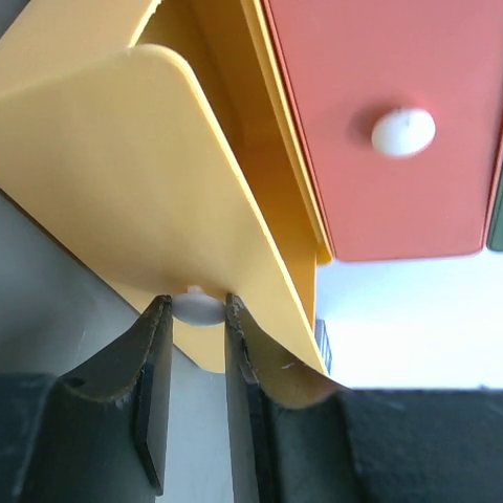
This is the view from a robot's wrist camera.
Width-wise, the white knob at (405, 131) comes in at 0.02m.
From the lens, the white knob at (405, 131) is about 0.15m away.
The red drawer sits 0.14m from the camera.
